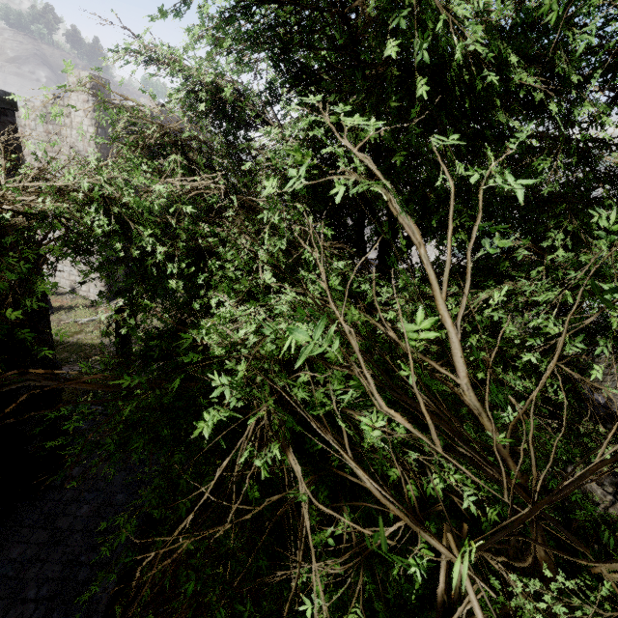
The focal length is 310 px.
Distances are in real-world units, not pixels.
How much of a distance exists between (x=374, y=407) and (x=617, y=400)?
2076 cm

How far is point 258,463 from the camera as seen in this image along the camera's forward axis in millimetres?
1064

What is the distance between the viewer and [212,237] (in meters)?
3.65

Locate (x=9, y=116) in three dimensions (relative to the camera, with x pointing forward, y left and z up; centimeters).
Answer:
(586, 569, 365)

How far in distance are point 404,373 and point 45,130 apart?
77.9 ft

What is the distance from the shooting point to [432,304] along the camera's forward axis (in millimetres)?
3412

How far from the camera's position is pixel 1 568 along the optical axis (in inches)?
262

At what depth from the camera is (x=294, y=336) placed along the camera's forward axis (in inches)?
33.7

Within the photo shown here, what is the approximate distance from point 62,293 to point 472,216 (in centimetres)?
2427

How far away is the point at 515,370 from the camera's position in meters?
3.21

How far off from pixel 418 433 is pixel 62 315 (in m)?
22.1

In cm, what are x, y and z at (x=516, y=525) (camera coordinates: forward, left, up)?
(102, -68, -71)

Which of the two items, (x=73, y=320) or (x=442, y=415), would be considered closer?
(x=442, y=415)

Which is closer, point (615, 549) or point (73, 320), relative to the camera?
point (615, 549)

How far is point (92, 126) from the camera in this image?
16.0 meters

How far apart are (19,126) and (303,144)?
21.7m

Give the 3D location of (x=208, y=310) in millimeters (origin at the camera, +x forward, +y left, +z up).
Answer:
(3531, 1153, -17)

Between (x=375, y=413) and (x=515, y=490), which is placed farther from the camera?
(x=375, y=413)

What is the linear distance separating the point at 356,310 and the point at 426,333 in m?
0.29

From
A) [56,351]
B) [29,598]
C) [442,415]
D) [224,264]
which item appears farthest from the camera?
[56,351]

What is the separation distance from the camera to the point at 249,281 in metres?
3.38

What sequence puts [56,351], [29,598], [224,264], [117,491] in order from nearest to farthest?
[224,264] < [29,598] < [117,491] < [56,351]

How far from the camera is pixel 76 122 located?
16031mm
